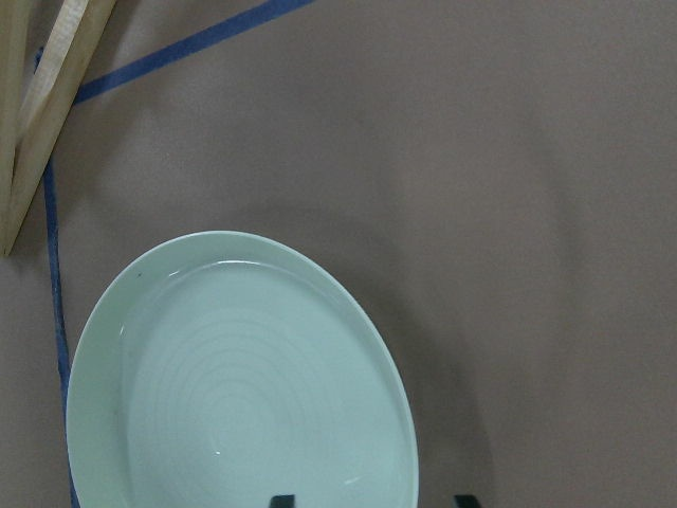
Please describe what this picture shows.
A pale, round plate rests on a brownish-grey surface marked with blue lines, with part of a light wooden object visible in the upper left corner and two dark tips at the bottom edge.
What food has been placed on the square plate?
The plate is round, and it is empty.
What distance is the plate at pixel <234, 393> from the camera at (centimeters)?
23.5
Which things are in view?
A plate, part of a wooden object, blue lines, and dark gripper tips.
